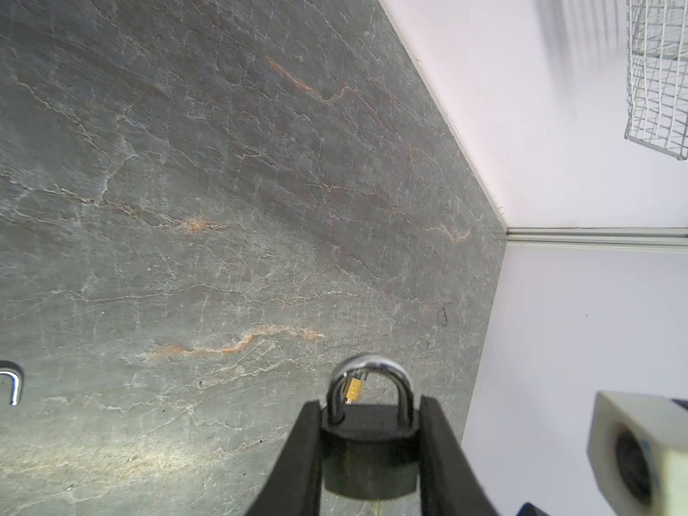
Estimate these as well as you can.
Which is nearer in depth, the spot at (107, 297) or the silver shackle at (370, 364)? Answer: the silver shackle at (370, 364)
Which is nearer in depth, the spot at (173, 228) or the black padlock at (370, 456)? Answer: the black padlock at (370, 456)
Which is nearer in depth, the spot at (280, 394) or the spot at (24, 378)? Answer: the spot at (24, 378)
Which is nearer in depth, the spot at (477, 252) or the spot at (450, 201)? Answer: the spot at (450, 201)
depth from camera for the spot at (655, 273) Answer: approximately 575 mm
